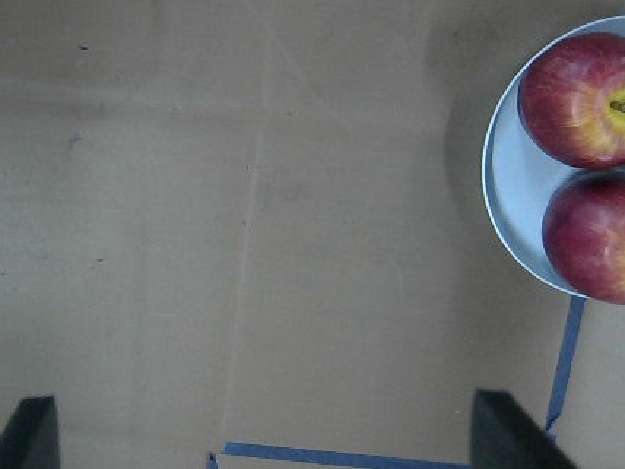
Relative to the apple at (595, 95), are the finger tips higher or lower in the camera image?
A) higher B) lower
B

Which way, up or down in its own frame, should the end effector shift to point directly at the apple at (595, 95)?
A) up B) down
A

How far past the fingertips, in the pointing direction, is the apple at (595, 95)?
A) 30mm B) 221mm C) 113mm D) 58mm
B

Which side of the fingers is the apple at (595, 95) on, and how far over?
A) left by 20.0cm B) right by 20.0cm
B

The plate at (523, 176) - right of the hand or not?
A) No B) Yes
B

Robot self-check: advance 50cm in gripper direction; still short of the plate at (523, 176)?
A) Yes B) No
B

